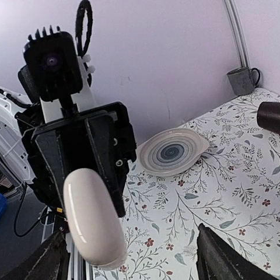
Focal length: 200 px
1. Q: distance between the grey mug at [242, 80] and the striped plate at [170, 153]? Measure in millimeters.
382 millimeters
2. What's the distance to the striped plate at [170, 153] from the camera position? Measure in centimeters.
56 centimeters
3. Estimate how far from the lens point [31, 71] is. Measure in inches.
5 inches
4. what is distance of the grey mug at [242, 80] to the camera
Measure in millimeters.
630 millimeters
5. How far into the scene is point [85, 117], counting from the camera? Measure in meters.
0.16 meters
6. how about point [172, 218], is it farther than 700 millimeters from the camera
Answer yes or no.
No
